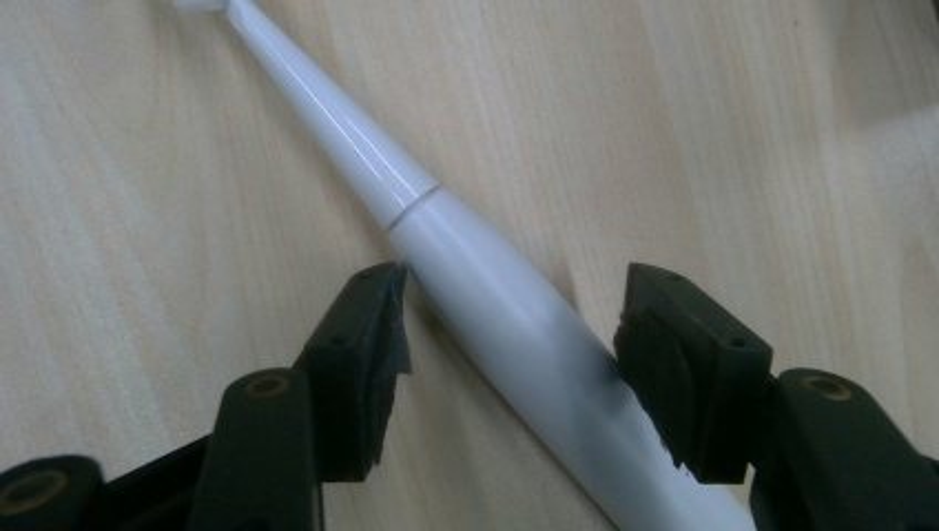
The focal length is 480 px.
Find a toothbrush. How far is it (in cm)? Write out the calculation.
Location: (532, 348)
Opposite edges: (428, 296), (500, 233)
Apparent size = √((500 − 428)² + (296 − 233)²) = 96 px
Physical size ≈ 2.2 cm
Distance from the camera = focal length × physical size ÷ apparent size = 480 × 2.2 ÷ 96 = 11.0 cm
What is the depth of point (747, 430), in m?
0.068
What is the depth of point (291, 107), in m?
0.115
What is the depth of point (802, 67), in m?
0.134
